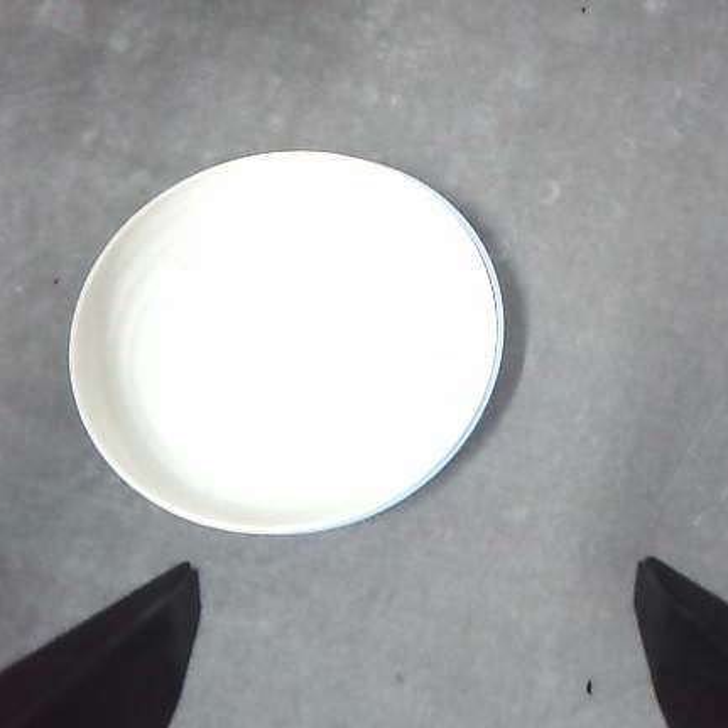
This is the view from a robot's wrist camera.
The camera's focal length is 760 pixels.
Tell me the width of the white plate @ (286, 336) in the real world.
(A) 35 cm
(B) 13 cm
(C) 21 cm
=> C
